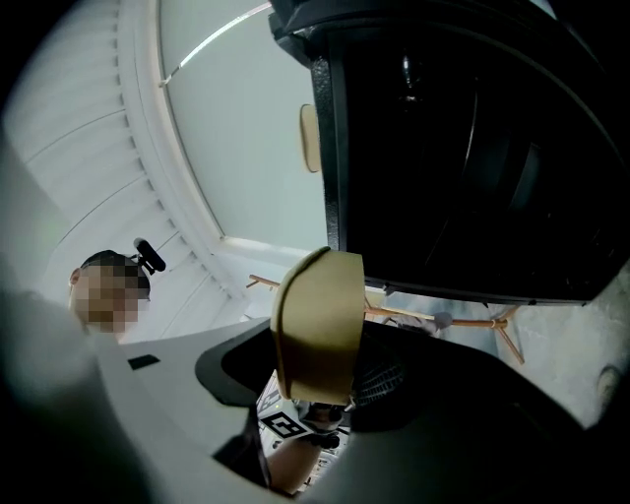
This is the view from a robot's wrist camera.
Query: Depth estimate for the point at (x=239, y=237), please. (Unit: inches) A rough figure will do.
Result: 60 inches
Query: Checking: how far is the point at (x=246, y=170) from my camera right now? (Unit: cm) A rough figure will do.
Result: 94 centimetres
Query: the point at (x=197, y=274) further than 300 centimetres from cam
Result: no
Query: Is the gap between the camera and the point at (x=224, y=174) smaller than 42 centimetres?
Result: no
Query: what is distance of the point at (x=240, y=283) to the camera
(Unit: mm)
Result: 1942 millimetres
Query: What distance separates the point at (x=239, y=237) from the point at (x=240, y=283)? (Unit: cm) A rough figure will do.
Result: 79 centimetres
